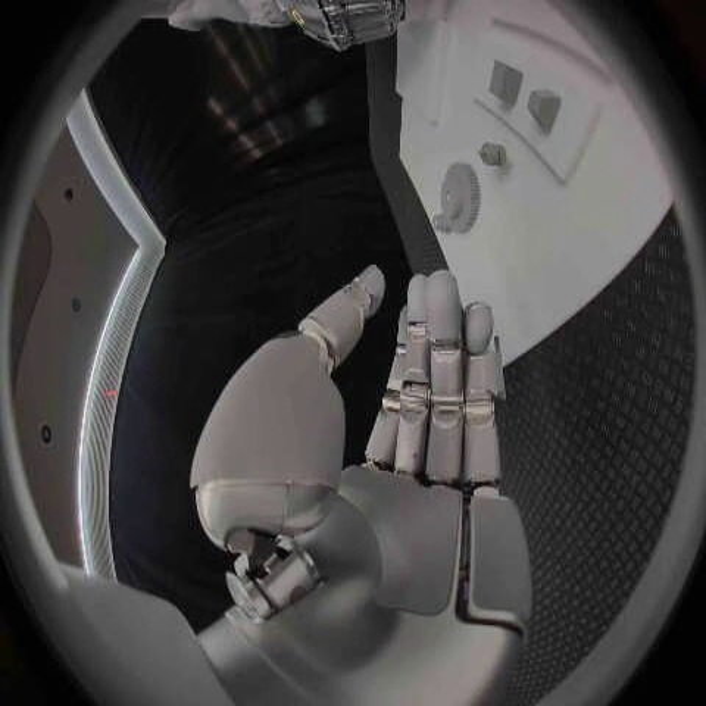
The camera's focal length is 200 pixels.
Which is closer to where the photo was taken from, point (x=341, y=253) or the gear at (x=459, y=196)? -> The gear at (x=459, y=196) is closer.
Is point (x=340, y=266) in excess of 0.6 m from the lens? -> Yes.
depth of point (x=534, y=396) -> It's 13.0 cm away.
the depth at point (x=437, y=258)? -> Somewhere near 26.7 cm.
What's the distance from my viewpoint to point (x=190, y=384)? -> Depth: 85.4 cm.
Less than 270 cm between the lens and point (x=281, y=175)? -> Yes.
